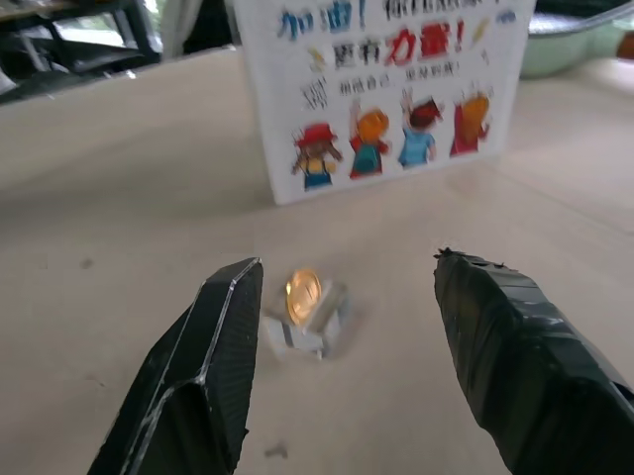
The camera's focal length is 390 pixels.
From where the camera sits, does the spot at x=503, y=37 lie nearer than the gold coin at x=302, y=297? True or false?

false

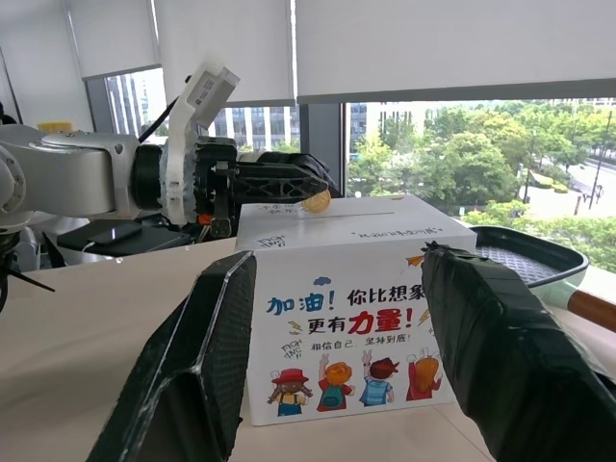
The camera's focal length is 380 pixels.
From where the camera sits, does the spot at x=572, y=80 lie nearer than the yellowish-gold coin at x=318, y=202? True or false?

false

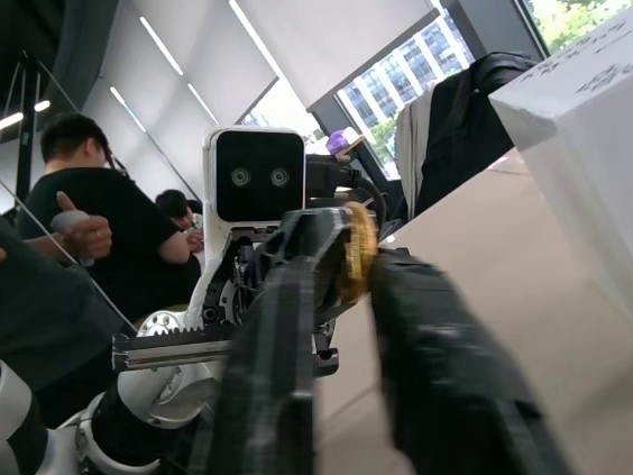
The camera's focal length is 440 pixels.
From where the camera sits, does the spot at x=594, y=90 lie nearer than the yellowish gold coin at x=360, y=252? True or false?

false

